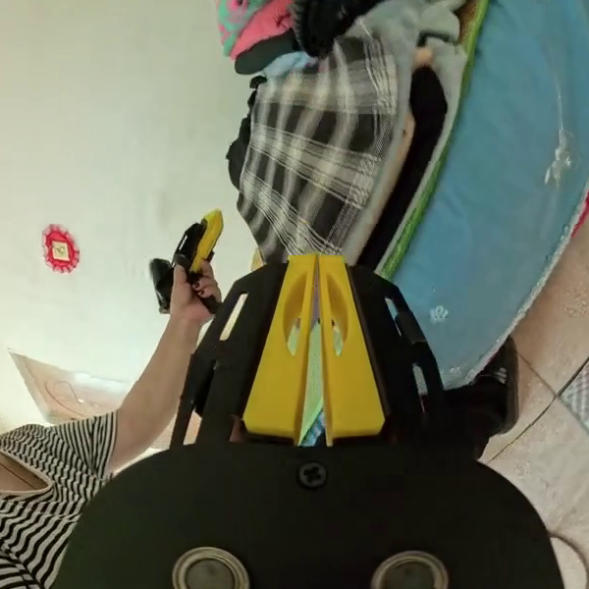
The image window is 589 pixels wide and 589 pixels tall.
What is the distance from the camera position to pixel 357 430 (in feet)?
0.204

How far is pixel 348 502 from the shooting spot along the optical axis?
0.145ft

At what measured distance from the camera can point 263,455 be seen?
0.171ft

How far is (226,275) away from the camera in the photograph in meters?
1.334

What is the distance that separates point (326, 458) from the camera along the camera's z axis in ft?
0.168

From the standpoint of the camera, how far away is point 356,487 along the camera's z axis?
0.046 metres

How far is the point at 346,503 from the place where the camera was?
0.044 meters
